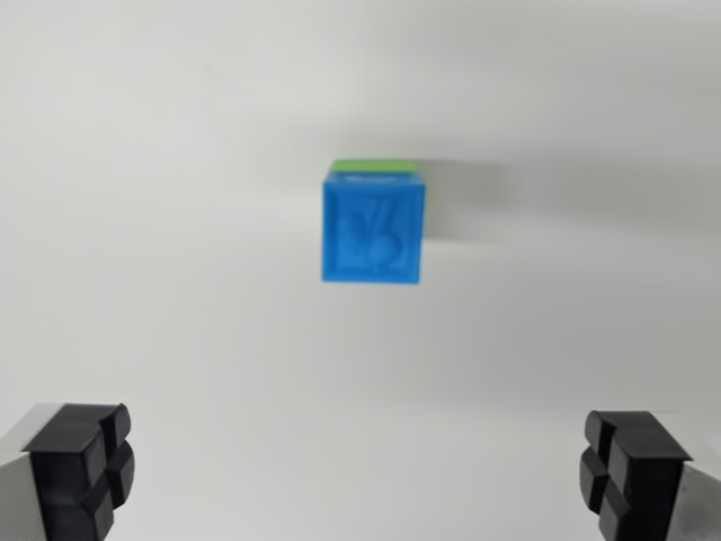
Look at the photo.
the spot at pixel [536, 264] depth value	412 millimeters
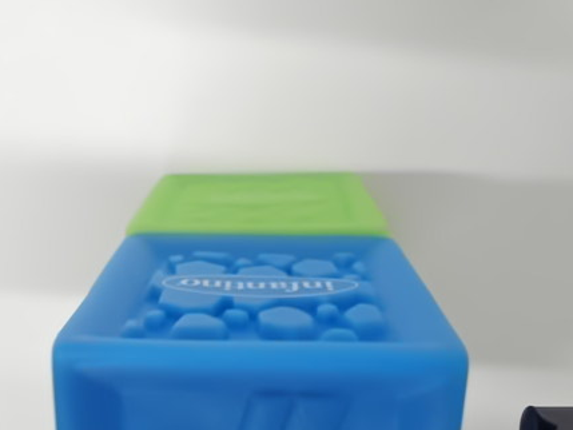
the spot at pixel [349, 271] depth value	124 millimeters
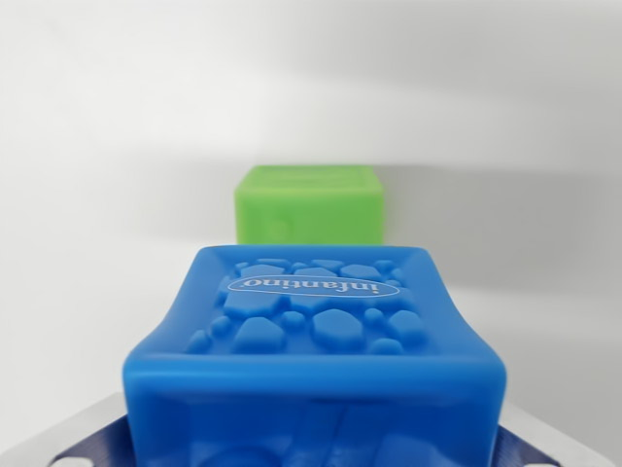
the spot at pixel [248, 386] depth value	72 millimeters
